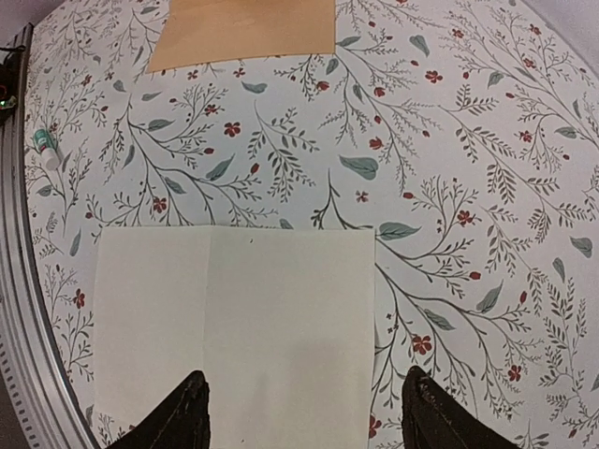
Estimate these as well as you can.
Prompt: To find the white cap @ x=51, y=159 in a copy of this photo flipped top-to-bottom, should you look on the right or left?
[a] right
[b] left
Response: b

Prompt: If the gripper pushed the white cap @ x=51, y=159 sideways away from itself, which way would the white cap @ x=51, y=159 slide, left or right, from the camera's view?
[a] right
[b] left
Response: b

